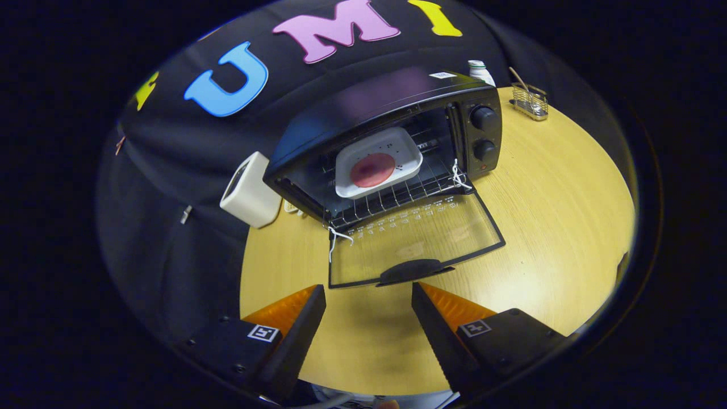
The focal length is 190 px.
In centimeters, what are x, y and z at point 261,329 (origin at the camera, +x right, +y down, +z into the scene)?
(-5.4, 6.8, 6.4)

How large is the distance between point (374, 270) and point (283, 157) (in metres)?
0.237

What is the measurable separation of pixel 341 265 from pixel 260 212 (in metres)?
0.290

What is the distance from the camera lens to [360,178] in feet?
0.966

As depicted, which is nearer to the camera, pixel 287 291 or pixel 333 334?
pixel 333 334

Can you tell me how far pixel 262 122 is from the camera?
19.80 inches

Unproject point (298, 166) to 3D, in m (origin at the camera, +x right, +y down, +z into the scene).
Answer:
(-0.084, -0.062, 0.207)

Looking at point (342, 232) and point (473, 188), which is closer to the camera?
point (473, 188)

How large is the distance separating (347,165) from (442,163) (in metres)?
0.169

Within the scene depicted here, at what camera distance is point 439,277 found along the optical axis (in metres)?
0.251

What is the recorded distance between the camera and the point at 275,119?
0.511 meters

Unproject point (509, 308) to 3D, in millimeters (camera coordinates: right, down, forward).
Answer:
(200, 157, 169)

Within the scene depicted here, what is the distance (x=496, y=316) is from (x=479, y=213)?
24.0cm

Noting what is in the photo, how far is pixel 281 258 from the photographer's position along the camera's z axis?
391 millimetres

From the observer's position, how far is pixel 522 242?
0.684 feet

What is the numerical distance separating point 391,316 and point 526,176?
36.6 centimetres

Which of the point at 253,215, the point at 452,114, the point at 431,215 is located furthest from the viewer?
the point at 253,215

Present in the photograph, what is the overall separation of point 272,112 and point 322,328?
71.4 cm

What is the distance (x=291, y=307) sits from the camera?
10.4 centimetres

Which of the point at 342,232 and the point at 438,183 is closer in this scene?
the point at 438,183

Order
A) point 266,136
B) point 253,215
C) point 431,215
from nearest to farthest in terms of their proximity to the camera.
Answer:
point 431,215 < point 253,215 < point 266,136

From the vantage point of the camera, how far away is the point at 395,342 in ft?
0.715

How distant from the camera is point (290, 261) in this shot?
375mm
